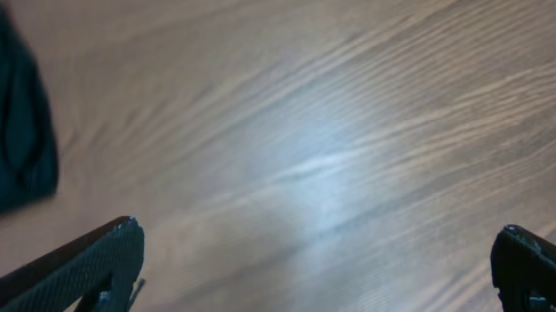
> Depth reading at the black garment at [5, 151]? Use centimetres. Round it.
33 centimetres
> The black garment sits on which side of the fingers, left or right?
left
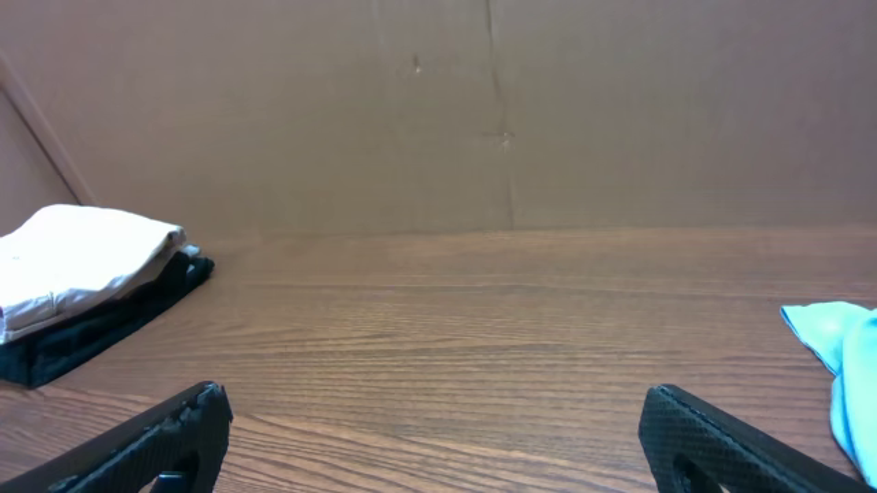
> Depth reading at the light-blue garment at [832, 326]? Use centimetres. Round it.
35 centimetres
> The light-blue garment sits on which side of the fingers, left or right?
right
